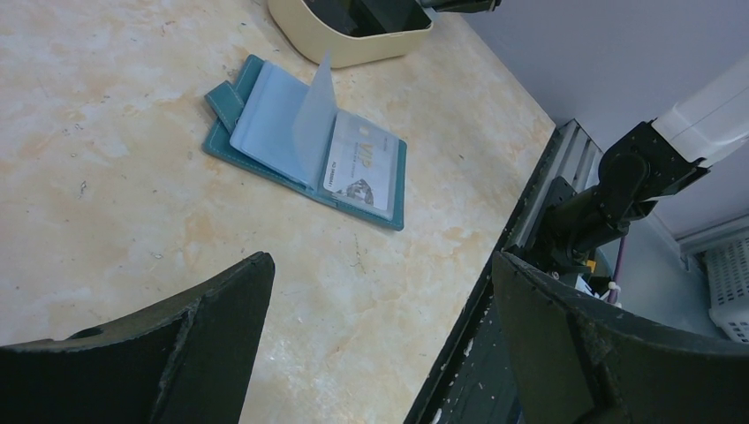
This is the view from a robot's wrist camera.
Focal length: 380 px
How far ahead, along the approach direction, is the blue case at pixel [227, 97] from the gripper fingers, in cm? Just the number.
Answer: 14.9
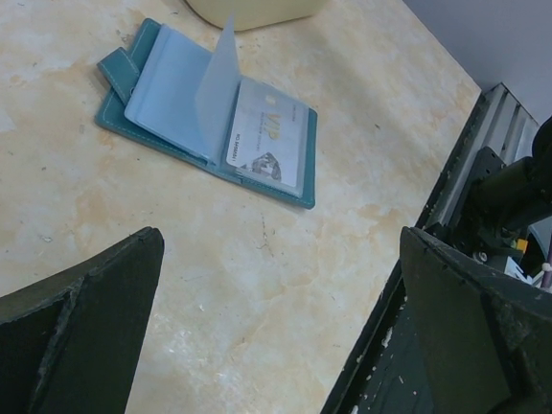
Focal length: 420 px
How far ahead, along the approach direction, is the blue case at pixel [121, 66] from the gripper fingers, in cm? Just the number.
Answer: 14.5
